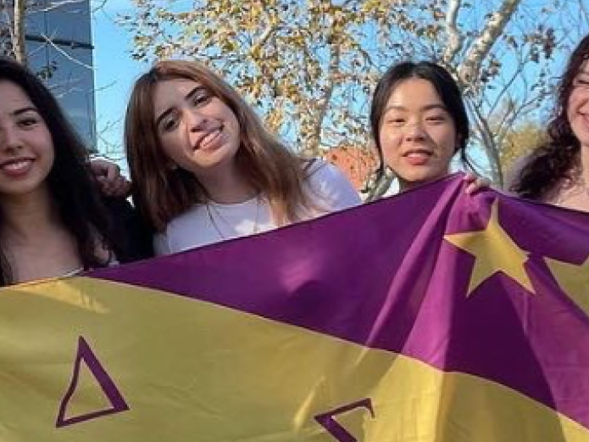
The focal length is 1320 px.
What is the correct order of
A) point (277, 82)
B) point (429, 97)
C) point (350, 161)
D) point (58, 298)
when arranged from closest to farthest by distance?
1. point (58, 298)
2. point (429, 97)
3. point (277, 82)
4. point (350, 161)

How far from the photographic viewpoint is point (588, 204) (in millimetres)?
3876

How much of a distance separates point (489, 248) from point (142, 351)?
3.20 ft

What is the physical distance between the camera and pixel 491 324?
3.60m

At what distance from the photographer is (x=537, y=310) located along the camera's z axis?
3619 mm

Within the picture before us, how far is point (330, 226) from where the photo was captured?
3.62m

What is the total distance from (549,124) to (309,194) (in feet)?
2.48

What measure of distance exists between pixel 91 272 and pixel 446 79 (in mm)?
1319

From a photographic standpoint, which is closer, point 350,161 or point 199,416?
point 199,416

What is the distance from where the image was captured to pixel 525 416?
360 centimetres

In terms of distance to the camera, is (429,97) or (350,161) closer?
(429,97)

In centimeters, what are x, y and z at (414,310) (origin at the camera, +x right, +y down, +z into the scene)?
(32, 24, 359)

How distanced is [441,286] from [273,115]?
9.38 metres

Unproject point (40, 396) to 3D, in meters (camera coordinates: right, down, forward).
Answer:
(-0.64, 0.44, 3.30)

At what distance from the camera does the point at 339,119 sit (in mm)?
13789

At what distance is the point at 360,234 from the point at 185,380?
634mm

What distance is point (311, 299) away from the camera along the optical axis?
355cm

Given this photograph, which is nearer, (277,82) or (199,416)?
(199,416)

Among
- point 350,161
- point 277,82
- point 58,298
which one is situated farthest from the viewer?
point 350,161

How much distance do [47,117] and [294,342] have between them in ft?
2.95

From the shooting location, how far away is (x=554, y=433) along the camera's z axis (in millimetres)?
3609

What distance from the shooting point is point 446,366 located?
353 centimetres

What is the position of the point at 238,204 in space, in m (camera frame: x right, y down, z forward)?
(-0.17, -0.05, 3.90)
